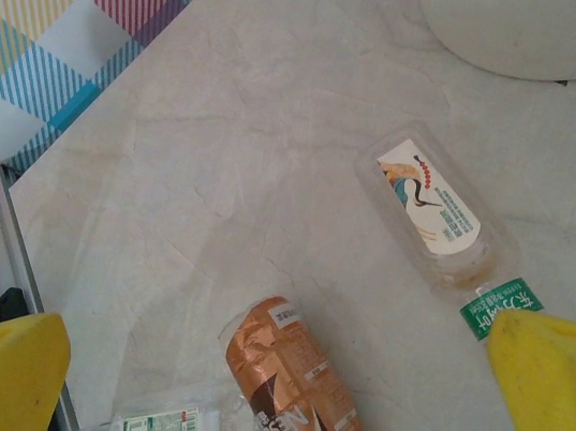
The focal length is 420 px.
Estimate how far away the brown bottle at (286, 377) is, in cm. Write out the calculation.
Physical span: about 5.8 cm
Opposite edges: (244, 399), (326, 357)
Span in pixels = sqrt((326 - 244)^2 + (399 - 357)^2) = 92 px
Depth = focal length * physical span / span in pixels = 420 * 5.8 / 92 = 26.5 cm
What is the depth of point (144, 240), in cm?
41.8
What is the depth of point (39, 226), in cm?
50.0
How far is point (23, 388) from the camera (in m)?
0.078
